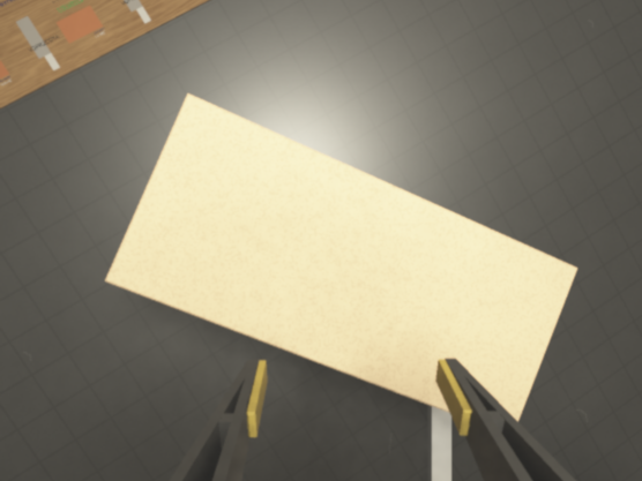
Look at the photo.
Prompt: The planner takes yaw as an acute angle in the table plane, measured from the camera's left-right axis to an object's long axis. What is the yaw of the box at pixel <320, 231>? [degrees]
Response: 23

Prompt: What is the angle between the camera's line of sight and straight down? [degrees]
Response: 6

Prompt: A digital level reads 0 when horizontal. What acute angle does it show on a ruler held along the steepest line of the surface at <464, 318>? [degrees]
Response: 0

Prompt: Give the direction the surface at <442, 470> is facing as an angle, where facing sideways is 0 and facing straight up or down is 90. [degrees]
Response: 90

